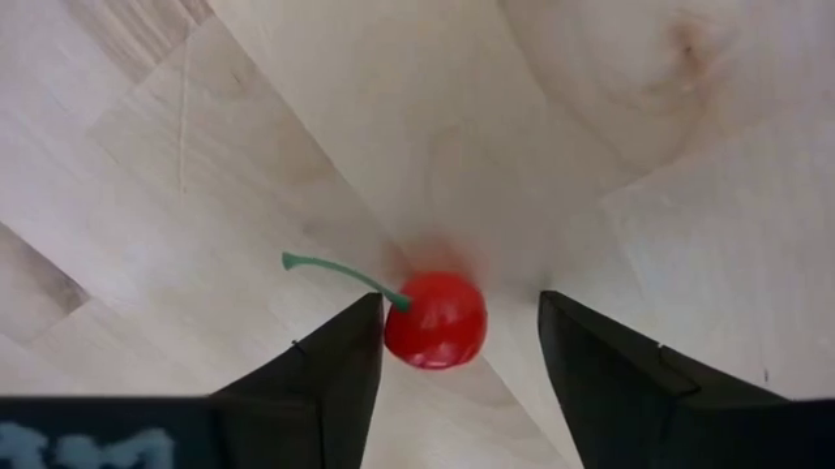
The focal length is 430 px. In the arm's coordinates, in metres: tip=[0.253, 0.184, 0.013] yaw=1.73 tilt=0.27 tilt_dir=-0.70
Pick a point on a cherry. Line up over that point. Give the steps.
Cherry: at (435, 321)
Where the gripper would land: (462, 310)
Offset right in the image ≈ -0.006 m
Offset up in the image ≈ 0.000 m
Image right, in the arm's axes = (cos(yaw), sin(yaw)) = (cos(1.73), sin(1.73)) = (-0.159, 0.987)
Image up, in the arm's axes = (-sin(yaw), cos(yaw)) = (-0.987, -0.159)
Move = offset right × image right + offset up × image up = -0.006 × (-0.159, 0.987) + 0.000 × (-0.987, -0.159) = (0.001, -0.006) m
Goal = tip + move = (0.253, 0.184) + (0.001, -0.006) = (0.254, 0.178) m
Distance to move = √(0.001² + (-0.006)²) = 0.006 m
Lined up before the move (within 0.02 m)? 0.006 < 0.02, so yes
